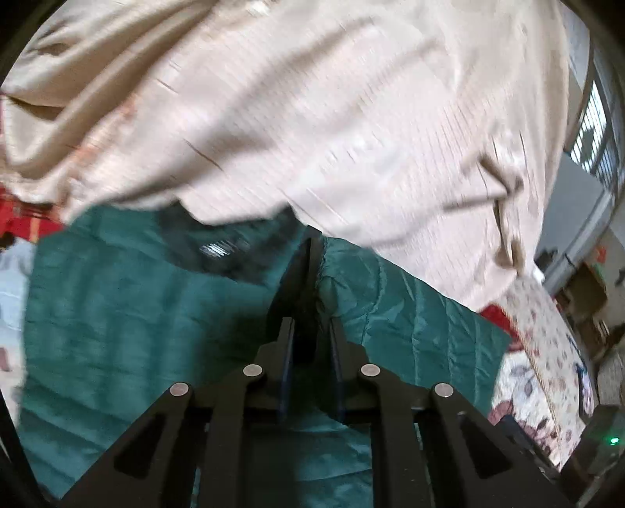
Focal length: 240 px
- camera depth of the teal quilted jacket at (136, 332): 15.0 centimetres
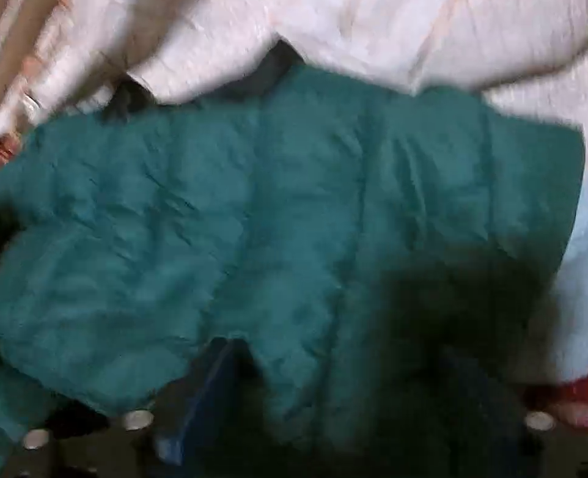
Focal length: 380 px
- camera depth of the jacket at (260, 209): 15.4 centimetres
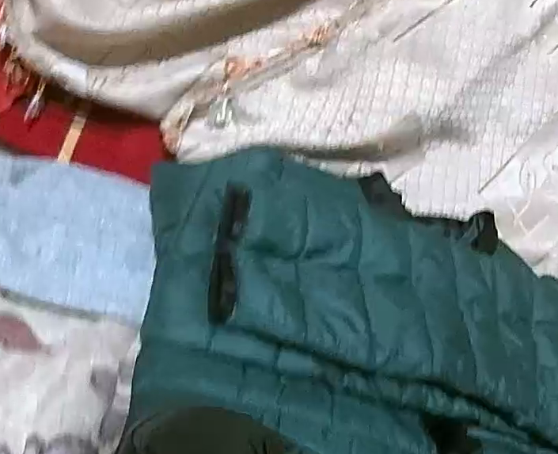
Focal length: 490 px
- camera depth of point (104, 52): 45.0 centimetres
